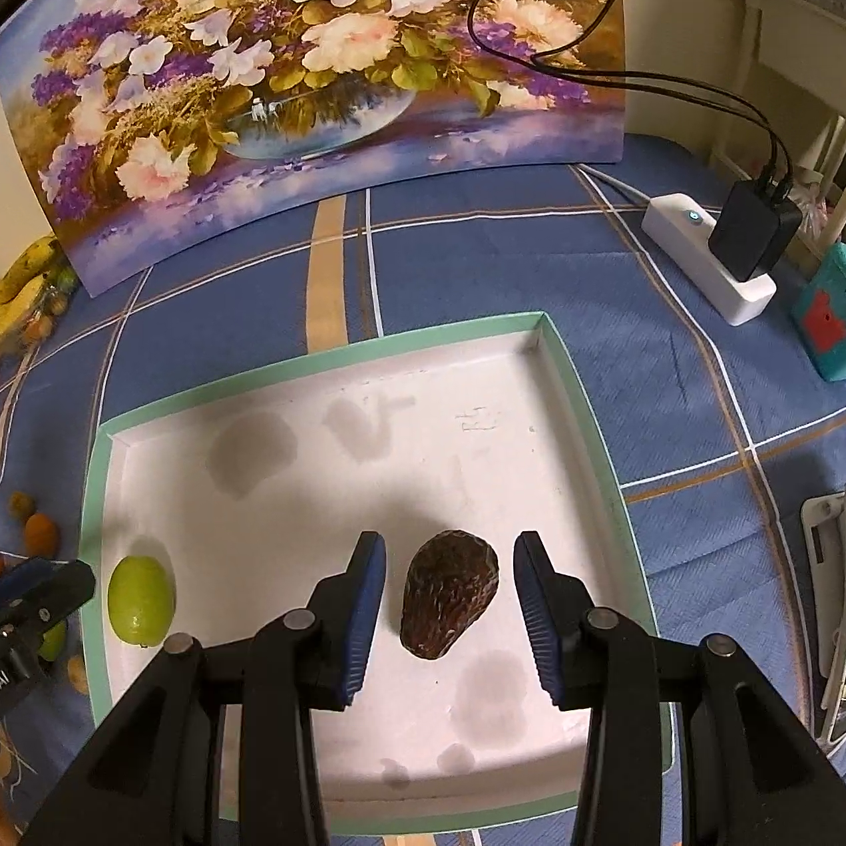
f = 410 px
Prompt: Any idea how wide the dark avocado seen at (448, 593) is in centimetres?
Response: ~3.5 centimetres

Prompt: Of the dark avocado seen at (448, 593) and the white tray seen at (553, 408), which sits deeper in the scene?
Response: The white tray

